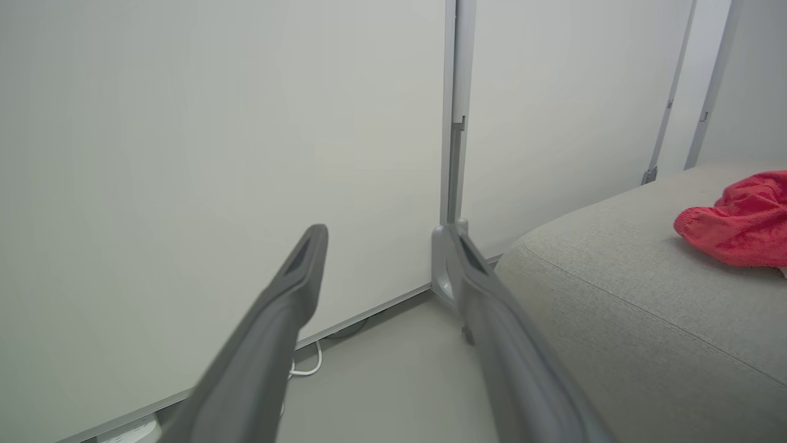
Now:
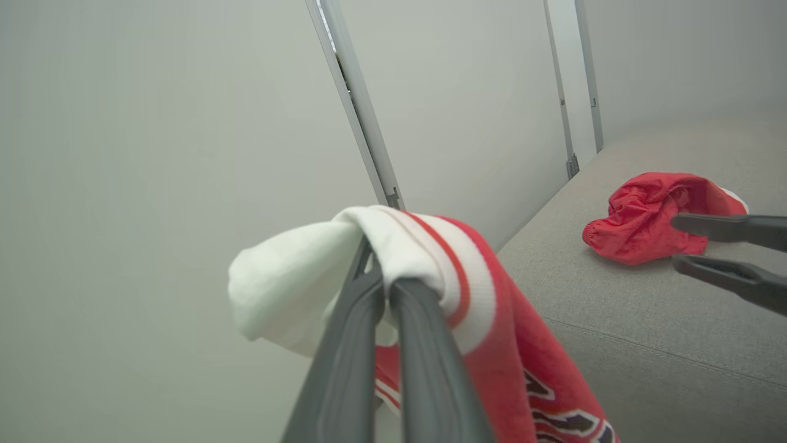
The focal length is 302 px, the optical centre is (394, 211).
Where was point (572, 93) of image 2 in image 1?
[684, 98]
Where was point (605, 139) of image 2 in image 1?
[699, 159]
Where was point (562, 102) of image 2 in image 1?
[669, 104]
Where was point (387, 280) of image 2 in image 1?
moved
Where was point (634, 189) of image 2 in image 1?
[770, 181]
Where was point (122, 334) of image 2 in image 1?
[148, 146]
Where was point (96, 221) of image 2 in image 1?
[156, 13]
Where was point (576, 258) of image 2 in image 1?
[656, 242]
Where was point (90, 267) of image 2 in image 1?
[136, 61]
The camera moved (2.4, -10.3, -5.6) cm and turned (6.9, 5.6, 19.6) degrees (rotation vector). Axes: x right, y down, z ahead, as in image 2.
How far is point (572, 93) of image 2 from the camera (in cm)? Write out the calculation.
Same point in image 1: (684, 98)
Lens distortion: too large to triangulate
Estimated depth ≈ 136.4 cm
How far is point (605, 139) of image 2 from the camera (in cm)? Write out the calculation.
Same point in image 1: (699, 159)
Lens distortion: too large to triangulate
Estimated depth ≈ 134.0 cm
